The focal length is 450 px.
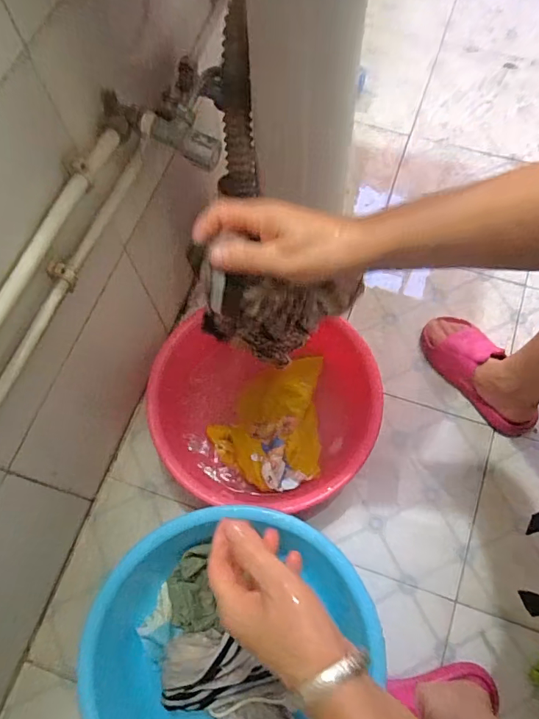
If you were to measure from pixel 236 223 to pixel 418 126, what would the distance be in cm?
83.9

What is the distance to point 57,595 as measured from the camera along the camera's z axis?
674 mm

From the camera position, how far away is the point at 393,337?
0.852m

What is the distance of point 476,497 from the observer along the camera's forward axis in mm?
717

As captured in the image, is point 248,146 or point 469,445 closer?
point 248,146

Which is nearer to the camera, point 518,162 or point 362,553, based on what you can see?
point 362,553

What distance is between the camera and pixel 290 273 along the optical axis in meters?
0.360

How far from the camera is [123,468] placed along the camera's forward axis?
750 mm

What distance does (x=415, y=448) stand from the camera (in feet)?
2.468

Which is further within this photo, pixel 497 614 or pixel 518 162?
pixel 518 162

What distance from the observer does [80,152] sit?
49.9cm

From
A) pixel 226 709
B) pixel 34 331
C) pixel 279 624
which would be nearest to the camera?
pixel 279 624

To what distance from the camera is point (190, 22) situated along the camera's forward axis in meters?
0.687

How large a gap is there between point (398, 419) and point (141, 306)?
19.13 inches

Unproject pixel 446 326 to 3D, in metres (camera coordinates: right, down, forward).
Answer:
(0.316, -0.050, 0.812)

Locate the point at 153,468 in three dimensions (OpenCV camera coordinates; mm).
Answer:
(-199, 194, 755)

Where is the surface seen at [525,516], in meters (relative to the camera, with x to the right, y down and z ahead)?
(0.417, 0.259, 0.693)

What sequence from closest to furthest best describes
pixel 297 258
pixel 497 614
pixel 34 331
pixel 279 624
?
pixel 279 624 < pixel 297 258 < pixel 34 331 < pixel 497 614

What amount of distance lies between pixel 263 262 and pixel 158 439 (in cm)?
40.1

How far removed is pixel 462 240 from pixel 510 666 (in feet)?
2.069

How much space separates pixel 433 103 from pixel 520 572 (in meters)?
0.967

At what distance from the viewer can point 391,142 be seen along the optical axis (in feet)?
3.343

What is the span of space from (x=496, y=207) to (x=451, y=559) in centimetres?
55.9
